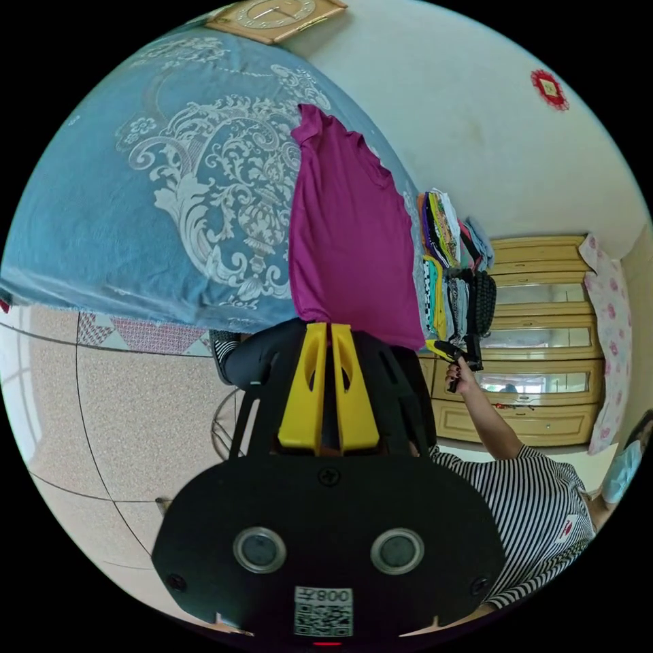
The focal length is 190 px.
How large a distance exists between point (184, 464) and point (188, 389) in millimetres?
600

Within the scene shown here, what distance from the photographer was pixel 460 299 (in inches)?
70.73

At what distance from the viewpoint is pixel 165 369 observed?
92.2 centimetres

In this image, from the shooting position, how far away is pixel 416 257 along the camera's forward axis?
1.330 meters

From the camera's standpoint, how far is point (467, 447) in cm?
217.3

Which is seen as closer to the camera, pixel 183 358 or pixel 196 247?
pixel 196 247

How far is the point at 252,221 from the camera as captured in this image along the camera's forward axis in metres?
0.375

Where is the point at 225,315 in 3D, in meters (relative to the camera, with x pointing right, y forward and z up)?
(-0.285, 0.479, 0.046)

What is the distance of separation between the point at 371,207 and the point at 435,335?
1126mm

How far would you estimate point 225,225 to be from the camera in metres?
0.326

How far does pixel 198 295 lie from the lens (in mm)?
335

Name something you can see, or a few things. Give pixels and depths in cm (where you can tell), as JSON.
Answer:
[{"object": "shirt", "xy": [347, 231], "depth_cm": 66.3}, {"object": "bed", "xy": [122, 204]}]

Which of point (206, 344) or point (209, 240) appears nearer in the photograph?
point (209, 240)

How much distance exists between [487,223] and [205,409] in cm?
390.3

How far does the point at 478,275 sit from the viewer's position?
5.388ft

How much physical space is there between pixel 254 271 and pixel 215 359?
980mm

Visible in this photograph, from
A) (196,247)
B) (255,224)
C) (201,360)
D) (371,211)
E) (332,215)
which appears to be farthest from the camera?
(201,360)

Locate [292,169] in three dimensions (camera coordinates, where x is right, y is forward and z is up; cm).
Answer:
(-11.6, 45.7, 50.5)
